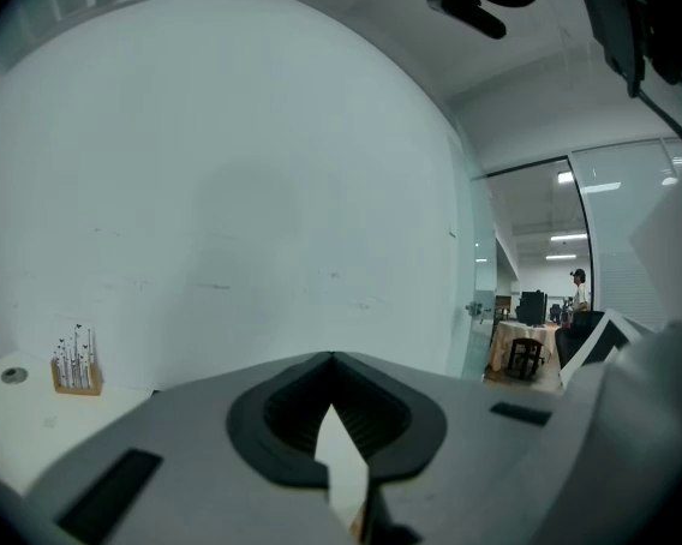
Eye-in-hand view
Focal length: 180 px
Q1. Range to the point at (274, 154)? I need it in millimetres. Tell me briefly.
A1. The point at (274, 154) sits about 354 millimetres away.

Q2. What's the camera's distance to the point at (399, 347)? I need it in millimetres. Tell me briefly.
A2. The camera is 610 millimetres from the point at (399, 347).

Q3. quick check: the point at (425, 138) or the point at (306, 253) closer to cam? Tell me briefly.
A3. The point at (306, 253) is closer.

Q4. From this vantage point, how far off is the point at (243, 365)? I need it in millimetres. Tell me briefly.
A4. It's about 324 millimetres away.

